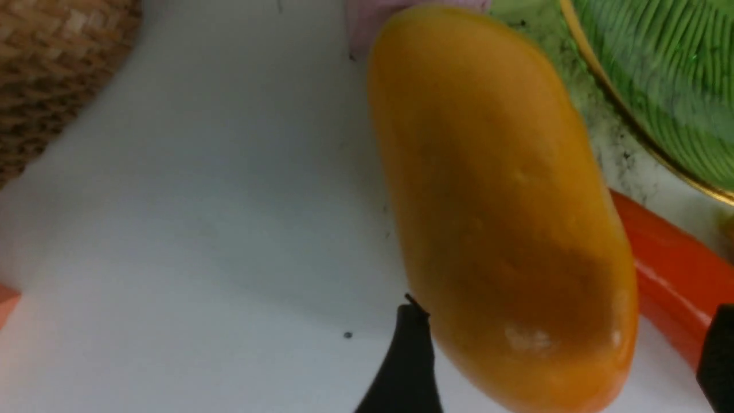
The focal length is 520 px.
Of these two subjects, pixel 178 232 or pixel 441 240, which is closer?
pixel 441 240

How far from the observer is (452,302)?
125 millimetres

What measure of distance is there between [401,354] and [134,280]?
0.327ft

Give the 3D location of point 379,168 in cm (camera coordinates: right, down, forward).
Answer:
(0.3, -1.4, 16.7)

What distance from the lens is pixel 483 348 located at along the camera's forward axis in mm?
123

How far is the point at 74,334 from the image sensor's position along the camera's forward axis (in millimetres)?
153

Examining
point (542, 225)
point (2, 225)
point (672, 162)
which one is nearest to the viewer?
point (542, 225)

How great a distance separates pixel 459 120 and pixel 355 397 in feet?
0.331

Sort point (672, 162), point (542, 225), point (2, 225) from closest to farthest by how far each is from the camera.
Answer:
point (542, 225) < point (2, 225) < point (672, 162)

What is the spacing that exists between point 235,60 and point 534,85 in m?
0.089

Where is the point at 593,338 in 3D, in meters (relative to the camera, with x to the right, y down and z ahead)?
(0.053, 0.030, 0.123)

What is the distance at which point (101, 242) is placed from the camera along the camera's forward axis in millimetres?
153

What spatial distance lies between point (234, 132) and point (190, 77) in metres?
0.020

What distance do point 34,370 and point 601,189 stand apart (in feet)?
0.542

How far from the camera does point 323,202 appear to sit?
0.539 ft

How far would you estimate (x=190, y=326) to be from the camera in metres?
0.159

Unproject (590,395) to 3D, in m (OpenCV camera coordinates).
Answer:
(0.054, 0.045, 0.128)

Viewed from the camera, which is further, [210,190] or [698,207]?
[698,207]

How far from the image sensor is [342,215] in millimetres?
166

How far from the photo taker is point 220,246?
15.9 centimetres

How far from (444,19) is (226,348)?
0.115 metres

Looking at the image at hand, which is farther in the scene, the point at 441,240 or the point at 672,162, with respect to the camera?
the point at 672,162

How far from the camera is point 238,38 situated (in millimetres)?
158
